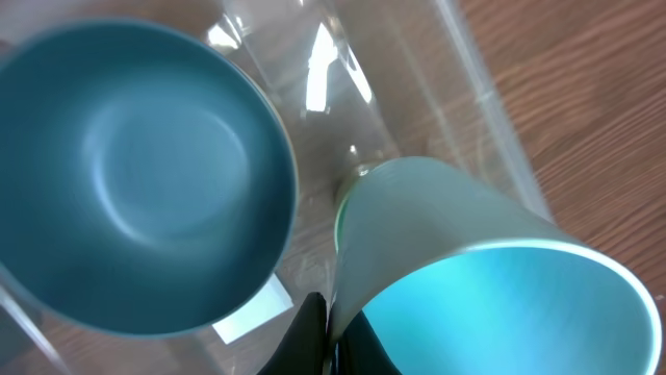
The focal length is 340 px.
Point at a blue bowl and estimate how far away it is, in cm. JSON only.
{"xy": [149, 188], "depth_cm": 24.2}
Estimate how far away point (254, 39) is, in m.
0.253
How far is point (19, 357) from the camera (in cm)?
29.2
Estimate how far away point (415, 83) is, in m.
0.266
